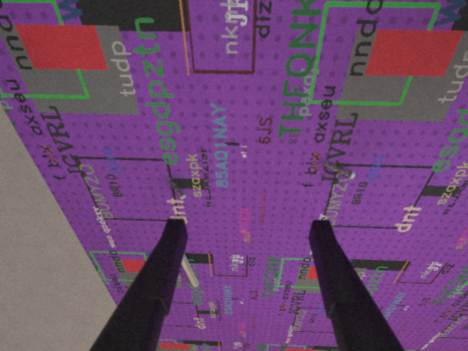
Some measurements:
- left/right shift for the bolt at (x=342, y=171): 3.0 inches right
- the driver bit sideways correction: 2.6 inches left
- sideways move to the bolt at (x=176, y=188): 2.5 inches left
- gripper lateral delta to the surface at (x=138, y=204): 4.2 inches left
